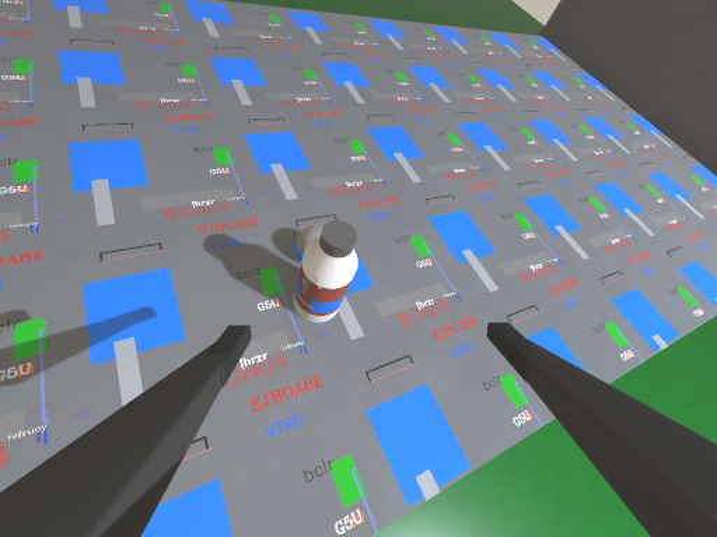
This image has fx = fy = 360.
Question: How far does the camera sit from the bottle @ (326, 271)?
Answer: The distance between the lens and the bottle @ (326, 271) is 302 mm.

Question: Estimate how far from the lens the surface at (210, 41) is.
Answer: The camera sees the surface at (210, 41) at a depth of 621 mm.

Question: Which sits further from the lens, the surface at (276, 223) or the surface at (654, 72)?
Answer: Of the surface at (654, 72) and the surface at (276, 223), the one with the larger depth is the surface at (654, 72).

Question: the depth at the surface at (364, 115)?
Answer: The surface at (364, 115) is at a depth of 615 mm.

Question: In this picture, how far from the camera is the surface at (628, 519)?
Answer: Along the camera's viewing axis, the surface at (628, 519) is 1209 mm out.

Question: Are the camera and the surface at (112, 258) separated by more than 200 mm? (yes/no)
Answer: Yes

Question: Measure the straight-line distance from the surface at (364, 115) to the bottle @ (326, 271).
Answer: A straight line from the surface at (364, 115) to the bottle @ (326, 271) would be 413 mm long.

